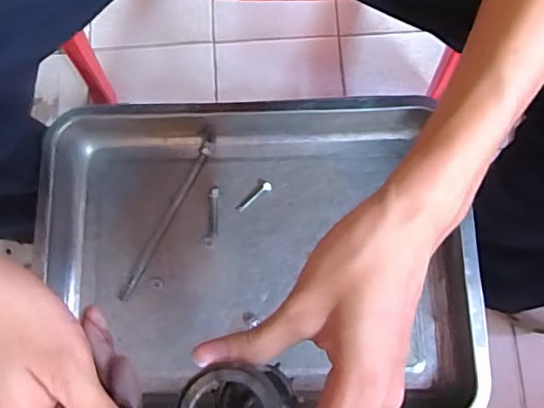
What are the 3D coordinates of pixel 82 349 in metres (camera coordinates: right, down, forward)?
(-0.082, 0.063, 0.230)

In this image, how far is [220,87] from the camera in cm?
83.1

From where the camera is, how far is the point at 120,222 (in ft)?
1.708

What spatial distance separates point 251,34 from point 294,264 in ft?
1.541

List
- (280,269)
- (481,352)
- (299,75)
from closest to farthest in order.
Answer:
(481,352) < (280,269) < (299,75)

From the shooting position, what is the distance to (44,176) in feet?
1.595

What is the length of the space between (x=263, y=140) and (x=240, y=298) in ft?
0.522

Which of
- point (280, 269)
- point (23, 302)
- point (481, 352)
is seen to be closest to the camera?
point (23, 302)

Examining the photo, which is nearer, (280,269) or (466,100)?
(466,100)

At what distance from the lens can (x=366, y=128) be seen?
52.7cm

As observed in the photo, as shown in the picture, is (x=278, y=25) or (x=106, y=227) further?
(x=278, y=25)

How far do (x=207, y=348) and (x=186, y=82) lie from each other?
647 millimetres

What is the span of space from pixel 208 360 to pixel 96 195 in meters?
0.325

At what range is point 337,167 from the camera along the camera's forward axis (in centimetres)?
52.9

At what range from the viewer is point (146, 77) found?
2.706 feet

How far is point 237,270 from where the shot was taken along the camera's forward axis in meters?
0.509

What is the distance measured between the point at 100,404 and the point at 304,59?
69.0cm

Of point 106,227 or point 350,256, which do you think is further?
point 106,227

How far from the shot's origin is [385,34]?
846mm

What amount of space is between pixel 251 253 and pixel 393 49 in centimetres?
49.2

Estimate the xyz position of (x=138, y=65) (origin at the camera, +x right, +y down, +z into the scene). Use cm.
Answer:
(-21.1, -21.9, 82.3)

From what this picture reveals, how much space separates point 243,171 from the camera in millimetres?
531

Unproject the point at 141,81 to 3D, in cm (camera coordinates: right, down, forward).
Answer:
(-20.7, -19.3, 82.4)
